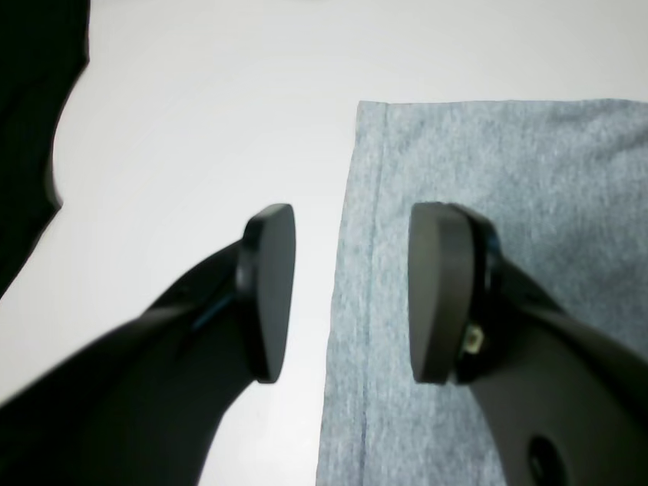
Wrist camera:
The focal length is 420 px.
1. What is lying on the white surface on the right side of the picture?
It is a piece of grey cloth with a seam along its left edge.
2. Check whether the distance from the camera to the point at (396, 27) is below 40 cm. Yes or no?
Yes
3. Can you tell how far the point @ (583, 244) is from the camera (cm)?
22 cm
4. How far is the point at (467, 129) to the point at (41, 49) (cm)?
41 cm
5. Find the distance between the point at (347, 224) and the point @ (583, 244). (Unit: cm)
14 cm
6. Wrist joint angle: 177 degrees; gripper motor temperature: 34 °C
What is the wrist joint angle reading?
177 degrees
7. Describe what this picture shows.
A robot gripper's two dark jaws are held over a white surface with a piece of grey fabric lying on it, and something black is in the upper left corner.
